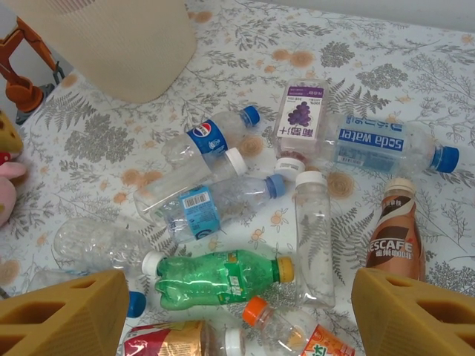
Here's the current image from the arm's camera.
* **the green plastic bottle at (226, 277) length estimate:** 6.3in
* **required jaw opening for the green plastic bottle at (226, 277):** 2.2in
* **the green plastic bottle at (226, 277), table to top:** 2.4in
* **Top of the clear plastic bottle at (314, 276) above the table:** 2.6in
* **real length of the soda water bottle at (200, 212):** 6.3in
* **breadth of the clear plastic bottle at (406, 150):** 2.5in
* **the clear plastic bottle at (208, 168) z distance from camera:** 16.3in
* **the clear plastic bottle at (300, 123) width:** 2.7in
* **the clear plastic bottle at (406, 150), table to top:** 2.3in
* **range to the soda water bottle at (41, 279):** 15.3in
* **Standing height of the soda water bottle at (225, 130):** 2.5in
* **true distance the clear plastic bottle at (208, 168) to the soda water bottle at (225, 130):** 2.6in
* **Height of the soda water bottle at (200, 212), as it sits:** 3.0in
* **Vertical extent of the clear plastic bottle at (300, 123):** 1.7in
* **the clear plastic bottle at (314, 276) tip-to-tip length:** 6.1in
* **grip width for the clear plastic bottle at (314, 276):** 1.5in
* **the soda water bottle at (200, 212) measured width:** 2.2in
